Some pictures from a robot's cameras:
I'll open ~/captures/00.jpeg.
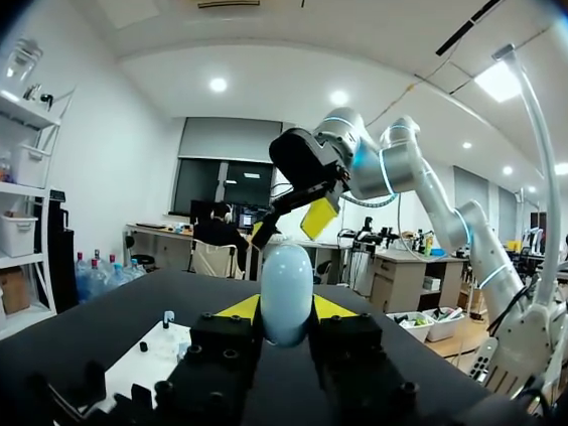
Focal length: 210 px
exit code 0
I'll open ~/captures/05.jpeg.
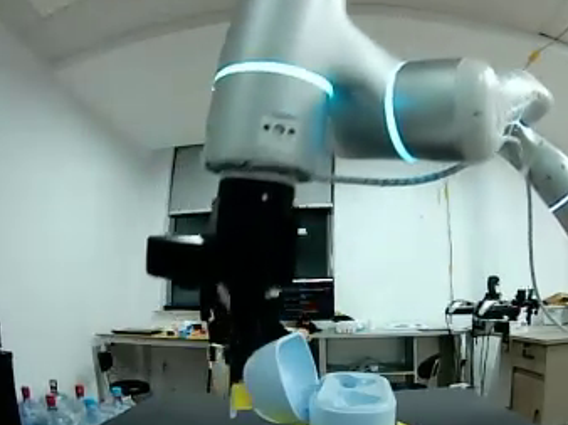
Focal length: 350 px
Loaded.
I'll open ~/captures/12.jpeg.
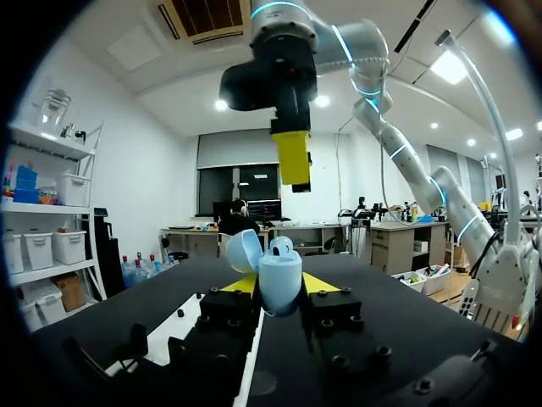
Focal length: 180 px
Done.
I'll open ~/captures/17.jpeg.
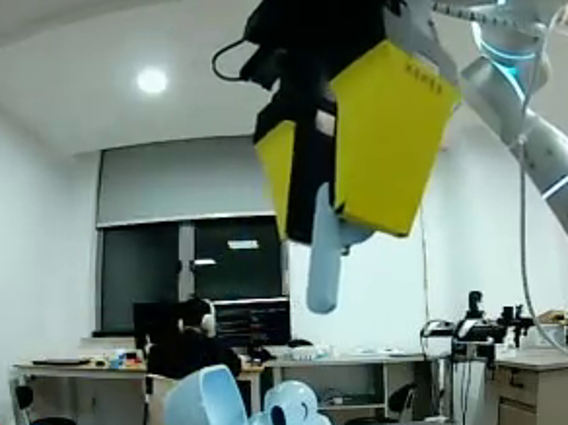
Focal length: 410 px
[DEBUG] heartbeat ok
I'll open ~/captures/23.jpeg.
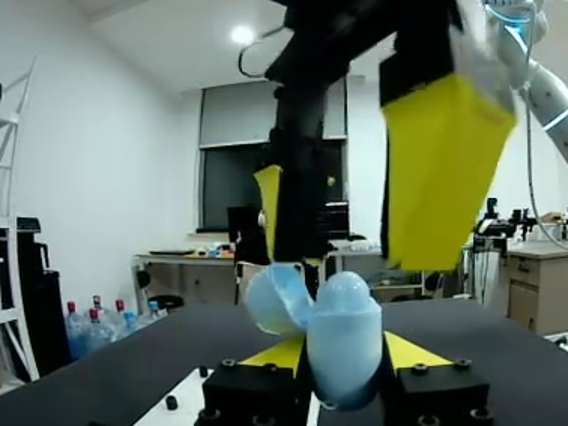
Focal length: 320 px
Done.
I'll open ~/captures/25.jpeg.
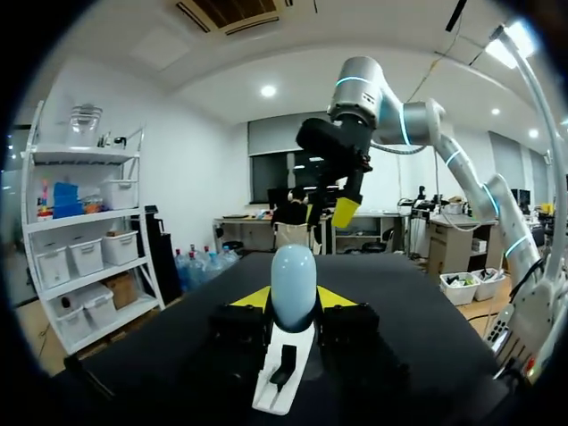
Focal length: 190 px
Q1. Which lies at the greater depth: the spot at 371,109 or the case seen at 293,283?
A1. The spot at 371,109

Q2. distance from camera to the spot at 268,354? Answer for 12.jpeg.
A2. Around 0.6ft

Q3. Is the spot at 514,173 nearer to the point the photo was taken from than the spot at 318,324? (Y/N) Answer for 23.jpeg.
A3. N

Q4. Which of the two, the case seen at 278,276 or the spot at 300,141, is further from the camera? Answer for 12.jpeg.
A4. The spot at 300,141

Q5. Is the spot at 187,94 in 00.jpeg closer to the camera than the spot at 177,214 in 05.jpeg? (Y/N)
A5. Y

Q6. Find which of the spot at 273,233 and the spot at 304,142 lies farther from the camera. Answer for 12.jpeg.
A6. The spot at 273,233

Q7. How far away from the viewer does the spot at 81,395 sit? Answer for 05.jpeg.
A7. Around 5.0ft

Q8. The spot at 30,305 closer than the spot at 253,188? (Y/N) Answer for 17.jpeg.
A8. Y

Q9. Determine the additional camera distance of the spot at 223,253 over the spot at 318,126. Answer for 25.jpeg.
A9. Around 5.5ft

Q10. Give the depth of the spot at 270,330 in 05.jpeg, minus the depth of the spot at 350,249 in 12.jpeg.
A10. -6.9ft

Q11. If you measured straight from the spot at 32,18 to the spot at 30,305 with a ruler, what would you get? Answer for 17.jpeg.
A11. Around 6.4ft

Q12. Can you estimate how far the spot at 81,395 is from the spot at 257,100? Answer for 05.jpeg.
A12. Around 6.5ft

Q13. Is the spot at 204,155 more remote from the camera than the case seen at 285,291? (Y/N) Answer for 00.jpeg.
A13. Y

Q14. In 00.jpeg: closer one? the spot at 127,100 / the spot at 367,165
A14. The spot at 367,165

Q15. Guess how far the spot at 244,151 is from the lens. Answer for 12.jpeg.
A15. Around 10.2ft

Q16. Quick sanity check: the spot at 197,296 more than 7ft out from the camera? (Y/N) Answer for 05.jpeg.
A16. Y

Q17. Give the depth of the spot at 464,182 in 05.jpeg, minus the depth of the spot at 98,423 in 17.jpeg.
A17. 1.6ft

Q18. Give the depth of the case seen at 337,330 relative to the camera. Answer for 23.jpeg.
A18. Around 0.3ft

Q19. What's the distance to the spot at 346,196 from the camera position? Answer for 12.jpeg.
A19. Around 9.6ft

